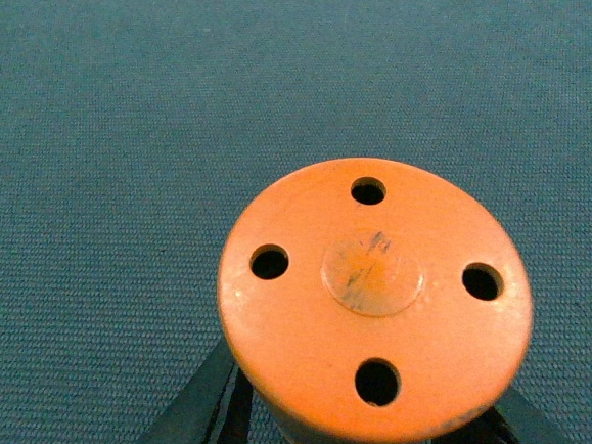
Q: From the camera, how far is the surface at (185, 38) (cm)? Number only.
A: 25.3
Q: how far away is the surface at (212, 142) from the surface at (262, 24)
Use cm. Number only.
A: 10.9
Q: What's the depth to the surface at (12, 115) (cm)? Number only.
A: 21.3
